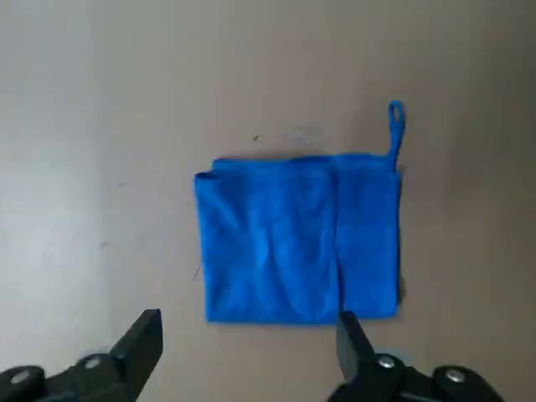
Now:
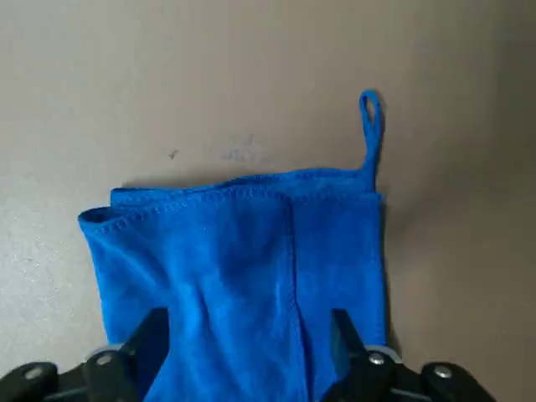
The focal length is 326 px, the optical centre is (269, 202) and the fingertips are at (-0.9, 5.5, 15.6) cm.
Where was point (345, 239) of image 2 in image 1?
[372, 204]
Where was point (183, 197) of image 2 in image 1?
[264, 168]
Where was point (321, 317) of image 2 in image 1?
[351, 259]
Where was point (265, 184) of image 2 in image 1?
[319, 163]
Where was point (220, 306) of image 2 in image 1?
[282, 247]
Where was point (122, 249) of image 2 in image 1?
[219, 201]
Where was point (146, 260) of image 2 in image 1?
[234, 211]
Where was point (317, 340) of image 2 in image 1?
[348, 276]
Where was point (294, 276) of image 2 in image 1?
[334, 229]
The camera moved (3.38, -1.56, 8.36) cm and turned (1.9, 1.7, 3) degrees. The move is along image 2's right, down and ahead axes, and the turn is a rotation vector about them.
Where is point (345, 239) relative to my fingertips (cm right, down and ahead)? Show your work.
In image 1: (372, 204)
Lens distortion: small
Without the rotation = (372, 204) rotated by (-1.9, -1.7, -3) degrees = (362, 210)
Shift in y = 210 - 239 = -29 px
Pixels from centre = 210 - 202 = 8 px
Depth = (focal length * move down - pixels from centre * move ahead) / shift = (326 * (-1.56) - 8 * 8.36) / (-29) = (-508.56 - 66.88) / (-29) = -575.44 / (-29) = 19.8 cm
Right of the camera = (x - centre x) * depth / focal length = (345 - 269) * 19.8 / 326 = 4.6 cm
Down from the camera = (y - centre y) * depth / focal length = (239 - 202) * 19.8 / 326 = 2.2 cm
From the fingertips = (right, down, depth) - fingertips = (4.6, 2.2, 19.8) - (-0.9, 5.5, 15.6) = (5.5, -3.3, 4.2) cm
Would the fingertips close on that exact spot? no
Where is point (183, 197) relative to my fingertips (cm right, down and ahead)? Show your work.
In image 1: (264, 168)
Lens distortion: small
Without the rotation = (264, 168) rotated by (-1.9, -1.7, -3) degrees = (253, 179)
Shift in x = 253 - 183 = 70 px
Pixels from centre = 253 - 269 = -16 px
Depth = (focal length * move right - pixels from centre * move ahead) / shift = (326 * 3.38 - (-16) * 8.36) / 70 = (1101.88 - (-133.76)) / 70 = 1235.64 / 70 = 17.7 cm
Right of the camera = (x - centre x) * depth / focal length = (183 - 269) * 17.7 / 326 = -4.7 cm
Down from the camera = (y - centre y) * depth / focal length = (197 - 202) * 17.7 / 326 = -0.3 cm
From the fingertips = (right, down, depth) - fingertips = (-4.7, -0.3, 17.7) - (-0.9, 5.5, 15.6) = (-3.8, -5.8, 2.1) cm
Would the fingertips close on that exact spot? no
